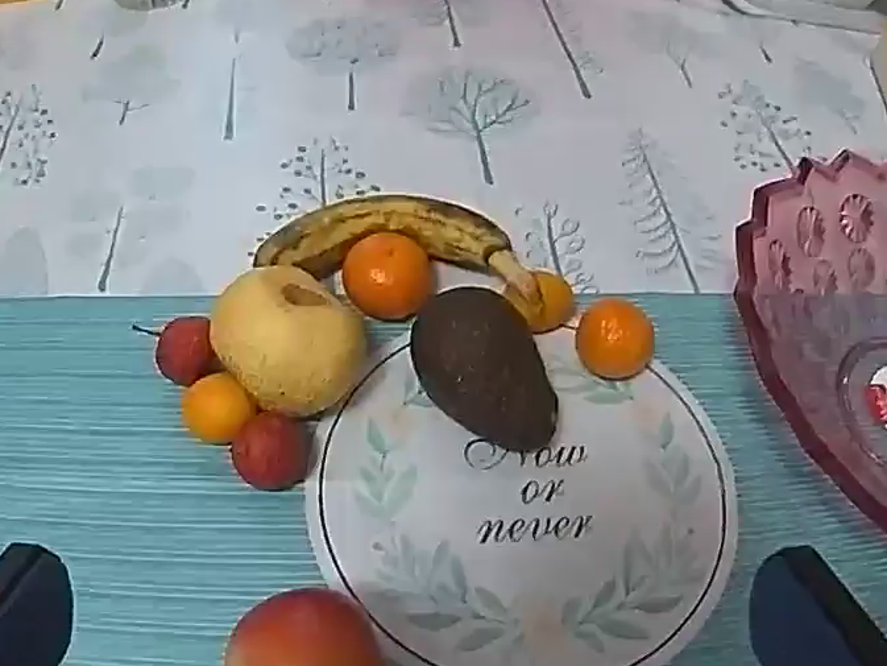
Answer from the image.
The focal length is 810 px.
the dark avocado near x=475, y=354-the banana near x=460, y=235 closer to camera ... The dark avocado
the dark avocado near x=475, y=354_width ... 5.3 cm
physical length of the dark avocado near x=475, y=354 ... 8.0 cm
